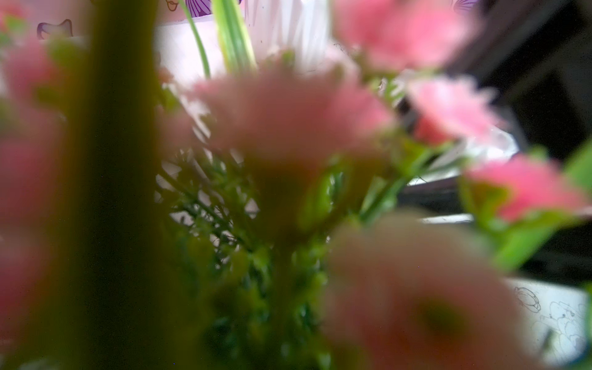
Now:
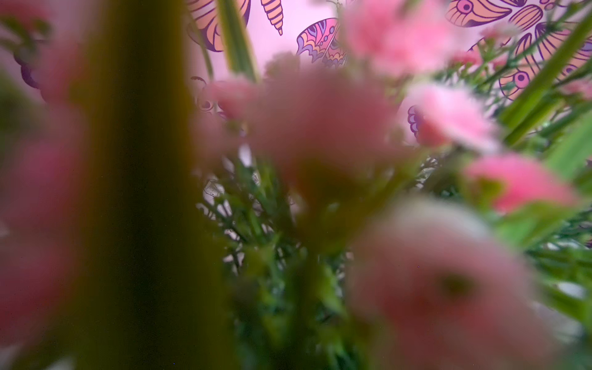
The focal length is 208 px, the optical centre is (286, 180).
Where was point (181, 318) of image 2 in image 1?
on the gripper
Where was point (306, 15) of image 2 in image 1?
out of view
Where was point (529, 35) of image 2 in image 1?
out of view
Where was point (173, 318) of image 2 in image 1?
on the gripper
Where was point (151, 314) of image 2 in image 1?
on the gripper
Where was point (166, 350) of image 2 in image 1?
on the gripper
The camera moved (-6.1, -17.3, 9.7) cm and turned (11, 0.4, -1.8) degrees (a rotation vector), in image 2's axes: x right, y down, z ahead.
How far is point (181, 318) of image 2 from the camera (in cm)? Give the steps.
Match in image 1: it moves with the camera, so can't triangulate
Estimated depth ≈ 6.9 cm
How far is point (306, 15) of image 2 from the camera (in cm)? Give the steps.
Match in image 1: out of view, so can't triangulate
Estimated depth ≈ 36.7 cm
